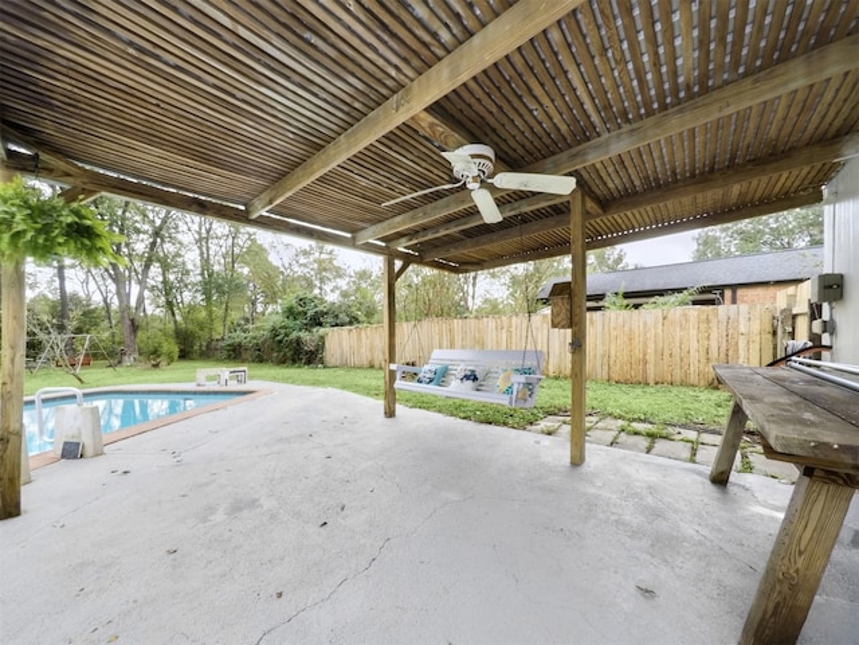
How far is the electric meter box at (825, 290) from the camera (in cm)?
271.1
